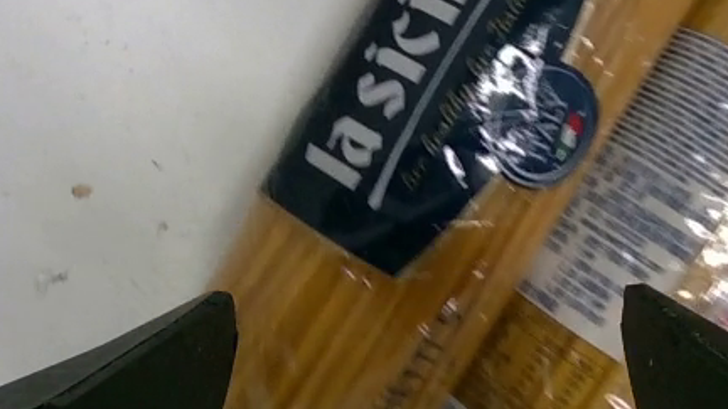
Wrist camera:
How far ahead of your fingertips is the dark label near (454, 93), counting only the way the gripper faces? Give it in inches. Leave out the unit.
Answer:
1.8
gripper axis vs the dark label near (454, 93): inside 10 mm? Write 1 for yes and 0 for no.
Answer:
0
